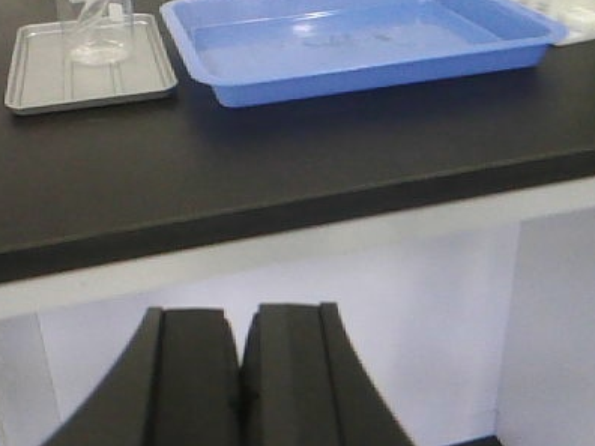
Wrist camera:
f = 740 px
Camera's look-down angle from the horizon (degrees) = 33 degrees
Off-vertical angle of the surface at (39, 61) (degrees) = 89 degrees
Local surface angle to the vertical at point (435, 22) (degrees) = 88 degrees
